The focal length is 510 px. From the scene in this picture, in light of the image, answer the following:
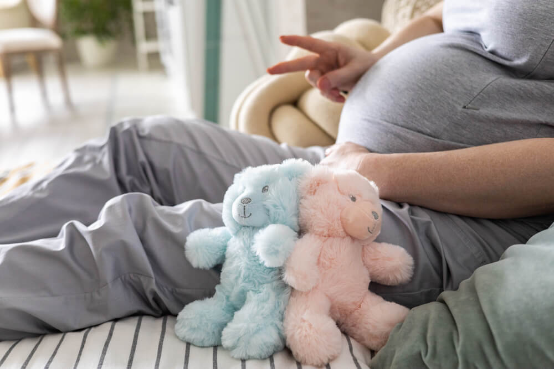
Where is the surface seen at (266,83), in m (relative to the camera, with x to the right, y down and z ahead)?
(-0.03, -0.27, 1.38)

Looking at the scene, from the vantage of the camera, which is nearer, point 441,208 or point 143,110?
point 441,208

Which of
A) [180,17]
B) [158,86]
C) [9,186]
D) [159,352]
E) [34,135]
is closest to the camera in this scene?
[159,352]

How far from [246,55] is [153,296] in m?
1.70

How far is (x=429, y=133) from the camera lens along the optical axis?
793mm

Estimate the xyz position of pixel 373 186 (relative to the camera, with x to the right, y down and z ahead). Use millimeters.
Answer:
(122, 3, 644)

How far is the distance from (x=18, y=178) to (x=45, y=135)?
183 cm

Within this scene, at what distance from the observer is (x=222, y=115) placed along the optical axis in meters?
2.30

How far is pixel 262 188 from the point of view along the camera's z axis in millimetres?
614

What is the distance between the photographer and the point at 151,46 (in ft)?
15.6

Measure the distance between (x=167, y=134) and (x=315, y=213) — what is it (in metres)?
0.39

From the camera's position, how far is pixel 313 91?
136cm

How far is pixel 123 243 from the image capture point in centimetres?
66

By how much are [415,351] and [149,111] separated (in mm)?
2876

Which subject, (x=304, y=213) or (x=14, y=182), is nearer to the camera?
(x=304, y=213)

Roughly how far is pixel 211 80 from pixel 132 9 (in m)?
3.22

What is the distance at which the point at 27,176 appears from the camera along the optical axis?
1.07 metres

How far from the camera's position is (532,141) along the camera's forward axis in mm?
692

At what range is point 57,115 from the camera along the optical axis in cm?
314

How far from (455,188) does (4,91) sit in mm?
4015

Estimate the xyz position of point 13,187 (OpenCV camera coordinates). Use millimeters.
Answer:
(-537, 7, 1037)

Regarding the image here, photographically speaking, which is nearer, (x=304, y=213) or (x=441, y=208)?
(x=304, y=213)

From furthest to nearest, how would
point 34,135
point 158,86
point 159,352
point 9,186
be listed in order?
point 158,86 → point 34,135 → point 9,186 → point 159,352
